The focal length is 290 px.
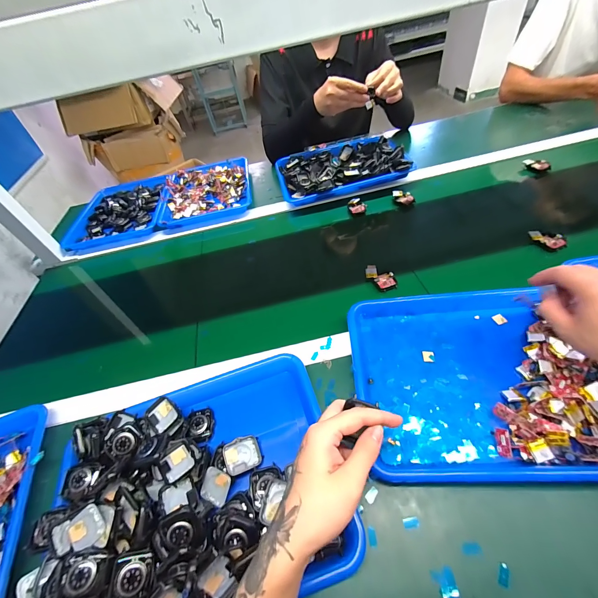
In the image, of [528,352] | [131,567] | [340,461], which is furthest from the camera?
[528,352]

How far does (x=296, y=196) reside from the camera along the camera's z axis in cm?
70.8

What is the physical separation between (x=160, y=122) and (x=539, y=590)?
6.937 ft

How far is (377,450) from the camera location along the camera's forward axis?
10.13 inches

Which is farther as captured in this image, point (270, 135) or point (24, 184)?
point (24, 184)

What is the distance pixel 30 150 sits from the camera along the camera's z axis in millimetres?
1432

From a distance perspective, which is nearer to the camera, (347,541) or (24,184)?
(347,541)

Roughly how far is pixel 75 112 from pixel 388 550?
2.114 metres

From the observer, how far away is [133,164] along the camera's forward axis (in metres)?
1.697

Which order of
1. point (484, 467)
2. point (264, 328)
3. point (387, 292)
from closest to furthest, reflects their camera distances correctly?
point (484, 467) < point (387, 292) < point (264, 328)

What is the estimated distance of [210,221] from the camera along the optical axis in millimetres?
747

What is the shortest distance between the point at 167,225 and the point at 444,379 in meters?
0.689

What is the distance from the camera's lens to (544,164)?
657 millimetres

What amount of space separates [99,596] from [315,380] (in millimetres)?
305

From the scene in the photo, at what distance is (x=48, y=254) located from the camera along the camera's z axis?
2.295 ft

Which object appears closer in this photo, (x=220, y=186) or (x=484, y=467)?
(x=484, y=467)

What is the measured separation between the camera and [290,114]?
2.892 ft

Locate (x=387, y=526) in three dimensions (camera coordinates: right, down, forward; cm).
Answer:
(9.4, 24.0, 30.7)

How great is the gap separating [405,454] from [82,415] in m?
0.492

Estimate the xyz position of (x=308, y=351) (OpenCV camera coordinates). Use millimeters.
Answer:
(16, 83, 463)

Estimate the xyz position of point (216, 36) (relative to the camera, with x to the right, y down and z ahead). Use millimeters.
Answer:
(-55, -174, 193)

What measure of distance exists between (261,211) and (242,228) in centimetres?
7.5

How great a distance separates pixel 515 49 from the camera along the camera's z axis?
0.934 m
